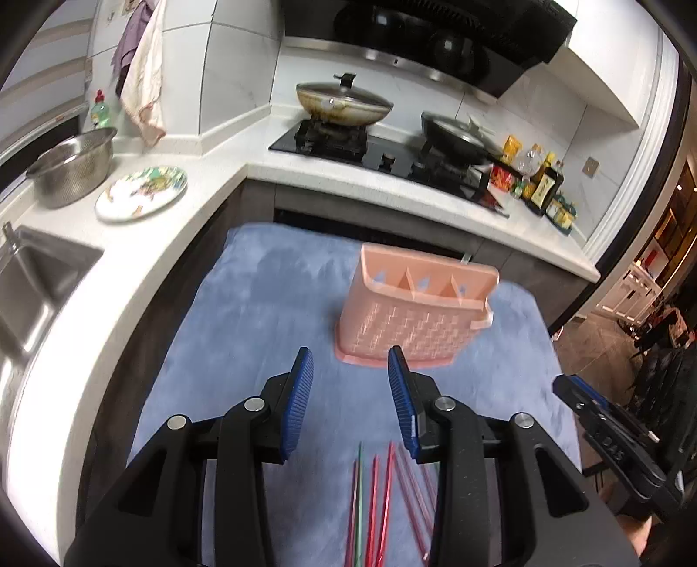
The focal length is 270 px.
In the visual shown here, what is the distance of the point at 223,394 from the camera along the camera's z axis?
0.274 m

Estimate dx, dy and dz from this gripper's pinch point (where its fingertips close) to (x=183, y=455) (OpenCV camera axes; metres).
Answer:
(-0.045, 0.012, -0.079)

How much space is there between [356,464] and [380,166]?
0.710m

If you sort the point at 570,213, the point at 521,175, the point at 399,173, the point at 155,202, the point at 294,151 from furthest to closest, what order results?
1. the point at 570,213
2. the point at 399,173
3. the point at 294,151
4. the point at 521,175
5. the point at 155,202

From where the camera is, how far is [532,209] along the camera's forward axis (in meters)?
0.914

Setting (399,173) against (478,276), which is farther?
(399,173)

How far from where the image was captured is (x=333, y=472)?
0.243 meters

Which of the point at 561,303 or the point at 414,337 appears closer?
the point at 414,337

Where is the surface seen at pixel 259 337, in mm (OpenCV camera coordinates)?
(-119, 72, 339)

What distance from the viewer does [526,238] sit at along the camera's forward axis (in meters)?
0.678

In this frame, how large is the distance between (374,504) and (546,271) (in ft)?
2.986

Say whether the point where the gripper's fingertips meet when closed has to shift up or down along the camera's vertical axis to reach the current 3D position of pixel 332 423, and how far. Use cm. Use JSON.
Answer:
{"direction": "down", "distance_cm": 12.9}

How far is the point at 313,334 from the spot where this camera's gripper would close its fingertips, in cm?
24.0

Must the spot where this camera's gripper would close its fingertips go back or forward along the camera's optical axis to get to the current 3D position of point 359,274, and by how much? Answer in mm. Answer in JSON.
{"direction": "forward", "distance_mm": 138}

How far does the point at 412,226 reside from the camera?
688mm

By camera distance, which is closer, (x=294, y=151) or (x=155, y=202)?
(x=155, y=202)

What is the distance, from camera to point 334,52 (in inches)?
30.47

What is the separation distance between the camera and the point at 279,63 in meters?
0.801

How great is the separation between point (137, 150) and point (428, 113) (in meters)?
0.951

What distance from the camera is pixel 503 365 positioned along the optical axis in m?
0.397

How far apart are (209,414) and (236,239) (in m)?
0.310

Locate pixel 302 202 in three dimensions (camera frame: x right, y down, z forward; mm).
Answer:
(-118, -205, 655)

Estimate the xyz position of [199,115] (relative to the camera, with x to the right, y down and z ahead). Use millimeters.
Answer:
(-361, -404, 479)

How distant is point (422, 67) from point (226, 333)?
3.520 ft

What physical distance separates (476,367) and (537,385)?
152 mm

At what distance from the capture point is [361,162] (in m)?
0.698

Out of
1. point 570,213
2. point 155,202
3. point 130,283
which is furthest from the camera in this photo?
point 570,213
